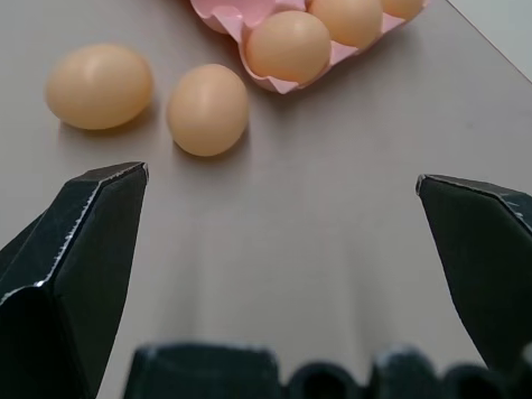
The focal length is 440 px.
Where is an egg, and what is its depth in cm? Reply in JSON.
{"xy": [99, 87], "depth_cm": 20.0}
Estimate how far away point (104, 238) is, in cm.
7.3
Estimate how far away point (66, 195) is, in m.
0.071
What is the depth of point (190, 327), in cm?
18.2
